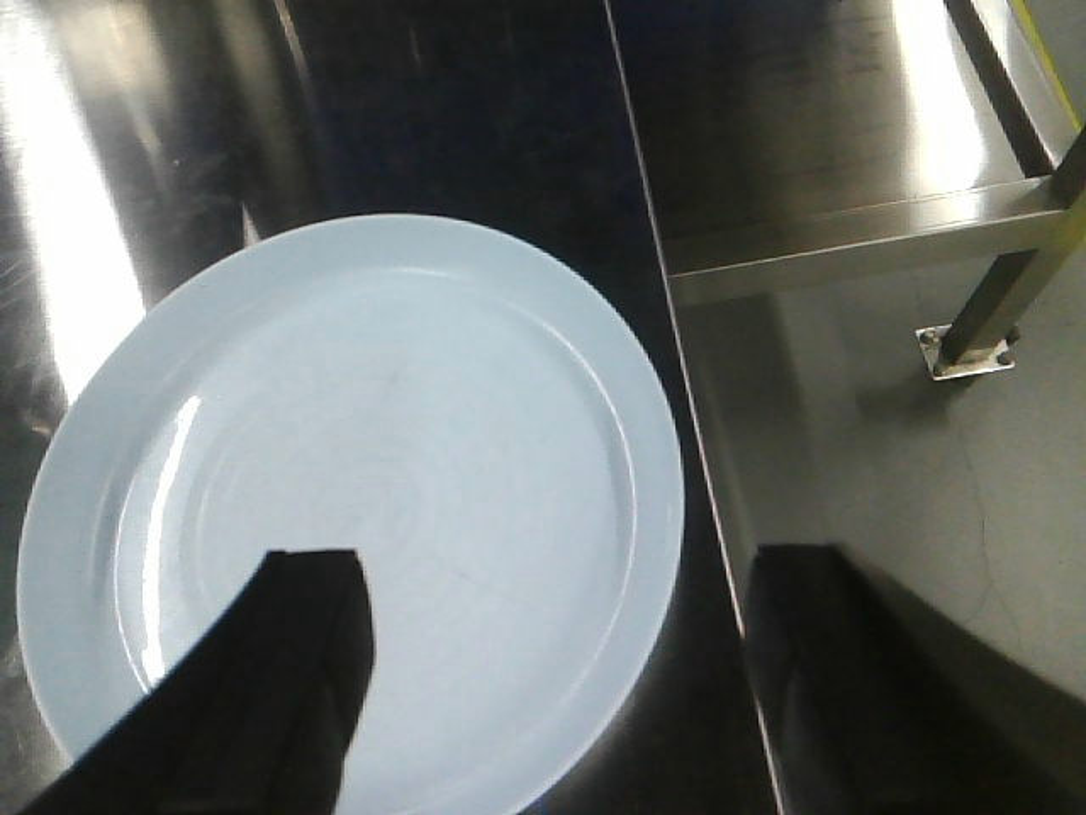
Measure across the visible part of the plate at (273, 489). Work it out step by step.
Real size ≈ 18.5 cm
Opposite edges: (52, 443), (675, 574)
Apparent size = √((675 − 52)² + (574 − 443)²) = 637 px
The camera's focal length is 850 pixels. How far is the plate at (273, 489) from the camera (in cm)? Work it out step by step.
Distance = focal length × real size ÷ apparent size = 850 × 18.5 ÷ 637 = 24.7 cm
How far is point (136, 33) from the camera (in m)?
0.359
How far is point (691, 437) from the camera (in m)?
0.251
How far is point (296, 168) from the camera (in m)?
0.316
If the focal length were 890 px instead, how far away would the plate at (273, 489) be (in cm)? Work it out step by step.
Distance = focal length × real size ÷ apparent size = 890 × 18.5 ÷ 637 = 25.8 cm
